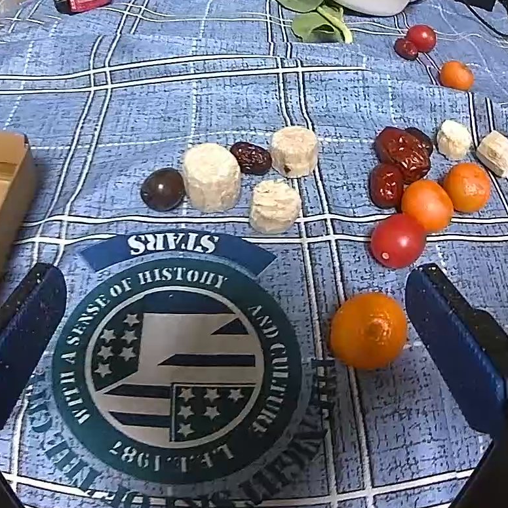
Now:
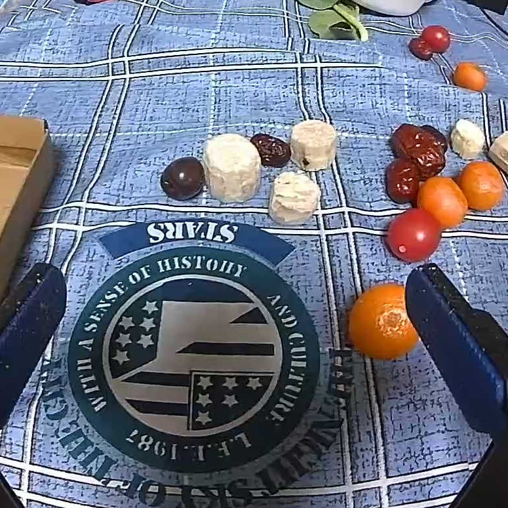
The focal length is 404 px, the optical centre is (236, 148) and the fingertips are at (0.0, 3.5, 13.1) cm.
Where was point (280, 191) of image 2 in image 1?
[260, 200]
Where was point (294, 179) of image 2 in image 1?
[274, 188]
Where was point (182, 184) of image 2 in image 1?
[162, 195]
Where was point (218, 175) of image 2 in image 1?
[197, 186]
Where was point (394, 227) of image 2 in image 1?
[378, 233]
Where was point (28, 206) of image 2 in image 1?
[10, 220]
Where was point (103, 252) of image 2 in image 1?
[85, 265]
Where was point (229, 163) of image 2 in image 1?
[207, 174]
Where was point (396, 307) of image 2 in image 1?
[379, 316]
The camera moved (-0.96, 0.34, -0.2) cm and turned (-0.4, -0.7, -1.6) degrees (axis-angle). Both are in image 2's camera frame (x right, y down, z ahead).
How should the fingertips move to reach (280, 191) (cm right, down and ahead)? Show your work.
Match in image 1: (260, 200)
Lens distortion: too large to triangulate
Depth ~ 22.0 cm
Right of the camera = (x - centre x) * depth / focal length = (280 - 236) * 22.0 / 404 = 2.4 cm
Down from the camera = (y - centre y) * depth / focal length = (191 - 148) * 22.0 / 404 = 2.3 cm
Offset = (right, down, depth) - fingertips = (2.4, 2.3, 22.0) - (0.0, 3.5, 13.1) = (2.4, -1.2, 8.9) cm
Between the fingers? no
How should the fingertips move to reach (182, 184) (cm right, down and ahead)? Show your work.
Match in image 1: (162, 195)
Lens distortion: too large to triangulate
Depth ~ 22.8 cm
Right of the camera = (x - centre x) * depth / focal length = (182 - 236) * 22.8 / 404 = -3.0 cm
Down from the camera = (y - centre y) * depth / focal length = (184 - 148) * 22.8 / 404 = 2.0 cm
Offset = (right, down, depth) - fingertips = (-3.0, 2.0, 22.8) - (0.0, 3.5, 13.1) = (-3.0, -1.5, 9.7) cm
Between the fingers? no
